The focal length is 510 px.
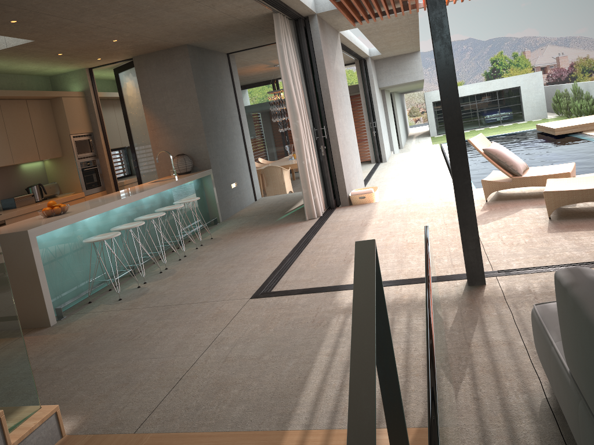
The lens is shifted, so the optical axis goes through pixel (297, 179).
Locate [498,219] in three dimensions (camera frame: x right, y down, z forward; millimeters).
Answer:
(2201, 435, 5598)

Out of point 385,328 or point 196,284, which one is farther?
point 196,284

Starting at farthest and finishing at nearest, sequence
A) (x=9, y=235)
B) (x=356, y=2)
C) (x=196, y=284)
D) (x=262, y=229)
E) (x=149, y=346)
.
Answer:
(x=262, y=229) > (x=356, y=2) > (x=196, y=284) > (x=9, y=235) > (x=149, y=346)

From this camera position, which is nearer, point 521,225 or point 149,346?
point 149,346

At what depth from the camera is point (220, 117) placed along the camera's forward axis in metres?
9.18

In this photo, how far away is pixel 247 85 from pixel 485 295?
1474 cm

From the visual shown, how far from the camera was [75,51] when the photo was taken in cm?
727

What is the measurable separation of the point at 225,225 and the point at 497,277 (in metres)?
5.04

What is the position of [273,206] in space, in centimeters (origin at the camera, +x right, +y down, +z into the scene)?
(-42, 48, 918)

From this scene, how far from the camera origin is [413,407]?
7.93 feet

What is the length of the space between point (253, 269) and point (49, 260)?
1981 mm

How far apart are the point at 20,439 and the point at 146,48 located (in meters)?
6.53

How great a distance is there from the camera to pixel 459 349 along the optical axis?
288cm

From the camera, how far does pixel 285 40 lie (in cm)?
723

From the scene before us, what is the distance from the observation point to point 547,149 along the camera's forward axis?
40.9 feet

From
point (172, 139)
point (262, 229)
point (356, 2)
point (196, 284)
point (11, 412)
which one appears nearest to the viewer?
point (11, 412)

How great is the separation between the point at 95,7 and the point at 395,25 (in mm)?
6488

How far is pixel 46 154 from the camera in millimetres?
8052

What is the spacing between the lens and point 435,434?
0.68 meters

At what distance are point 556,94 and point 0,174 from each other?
29.2 metres

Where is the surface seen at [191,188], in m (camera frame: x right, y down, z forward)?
(-1.65, 0.13, 8.05)

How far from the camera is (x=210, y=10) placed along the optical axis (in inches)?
250

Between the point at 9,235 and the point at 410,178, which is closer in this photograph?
the point at 9,235
